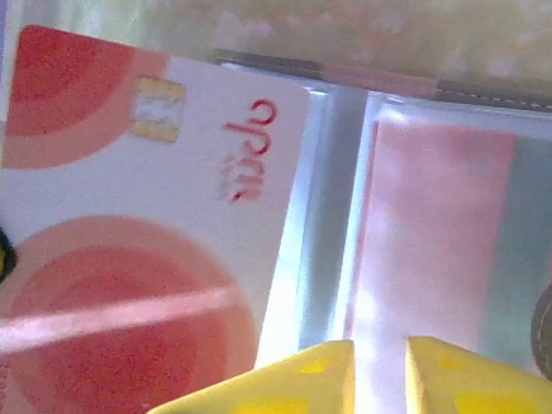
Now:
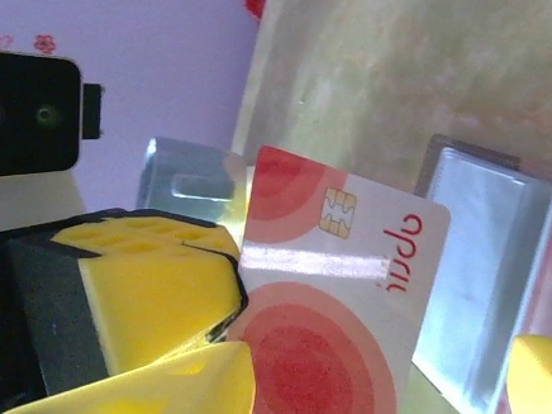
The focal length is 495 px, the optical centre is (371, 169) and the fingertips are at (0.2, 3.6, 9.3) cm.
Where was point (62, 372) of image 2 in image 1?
out of view
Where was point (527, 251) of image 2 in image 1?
[341, 186]
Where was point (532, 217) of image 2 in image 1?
[340, 137]
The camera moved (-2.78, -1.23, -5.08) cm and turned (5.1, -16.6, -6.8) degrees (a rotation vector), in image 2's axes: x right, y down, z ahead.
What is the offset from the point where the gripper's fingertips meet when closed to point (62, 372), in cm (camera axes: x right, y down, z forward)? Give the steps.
Match in image 1: out of view, so can't triangulate
Estimated depth: about 13.6 cm
Right of the camera: about -8.6 cm
Down from the camera: about 5.7 cm
Offset = (right, down, depth) - fingertips = (-8.6, 5.7, 13.6) - (0.2, 3.6, 9.3) = (-8.8, 2.1, 4.3) cm
Between the fingers? no
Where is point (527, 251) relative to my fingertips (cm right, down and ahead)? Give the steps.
Match in image 1: (341, 186)
Lens distortion: small
With the camera's turn undone = (341, 186) rotated by (-5.1, 16.6, 6.8) degrees = (482, 236)
Parallax in x = 482 - 527 = -45 px
Pixels from centre = 482 - 371 = 111 px
Depth = (focal length * move right - pixels from centre * move ahead) / parallax = (495 * (-2.78) - 111 * (-5.08)) / (-45) = (-1376.1 - (-563.88)) / (-45) = -812.22 / (-45) = 18.0 cm
Right of the camera = (x - centre x) * depth / focal length = (527 - 371) * 18.0 / 495 = 5.7 cm
Down from the camera = (y - centre y) * depth / focal length = (251 - 169) * 18.0 / 495 = 3.0 cm
Offset = (right, down, depth) - fingertips = (5.7, 3.0, 18.0) - (0.2, 3.6, 9.3) = (5.5, -0.6, 8.7) cm
Between the fingers? no
